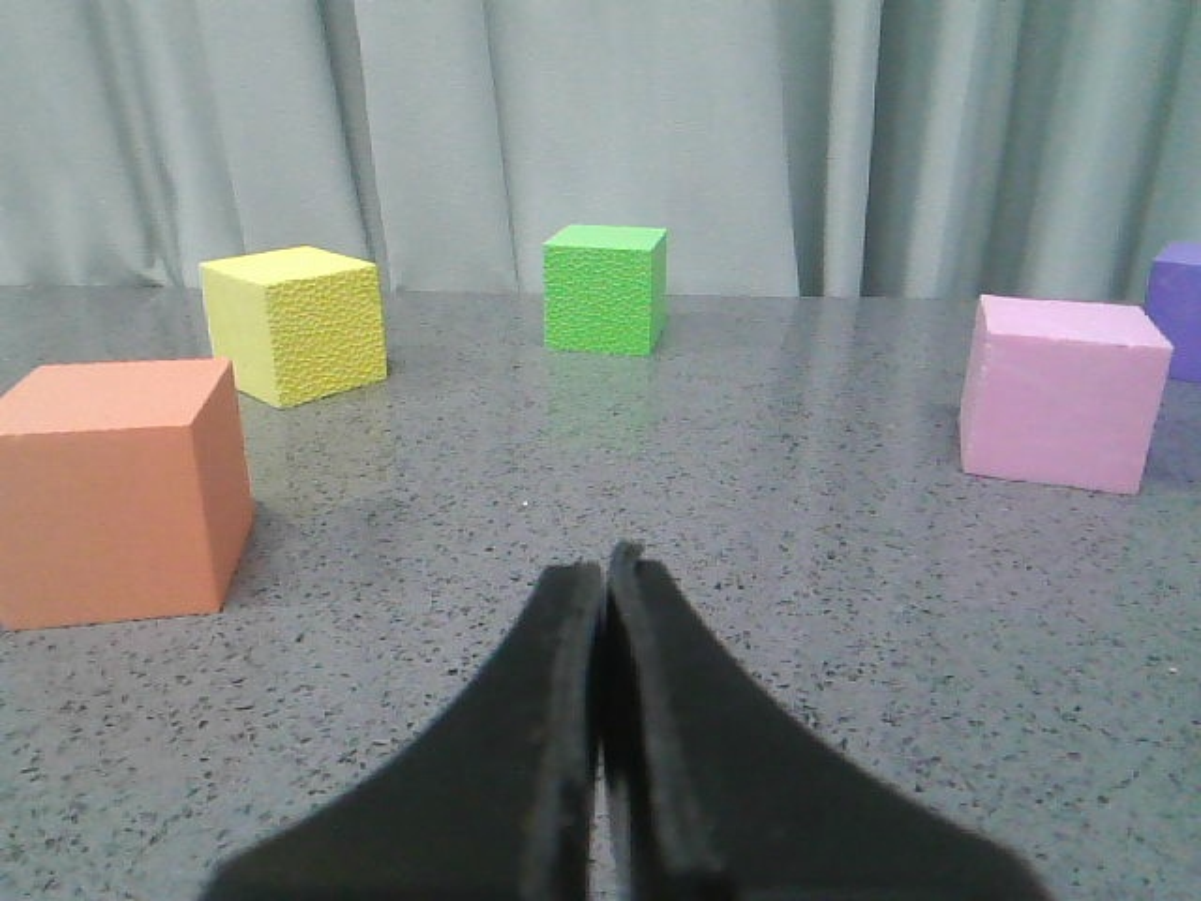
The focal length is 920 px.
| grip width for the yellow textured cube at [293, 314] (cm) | 8.4 |
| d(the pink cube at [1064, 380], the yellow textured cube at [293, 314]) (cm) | 32.7 |
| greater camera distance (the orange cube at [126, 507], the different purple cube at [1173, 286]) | different purple cube |
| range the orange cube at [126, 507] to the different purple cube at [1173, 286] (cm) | 48.0 |
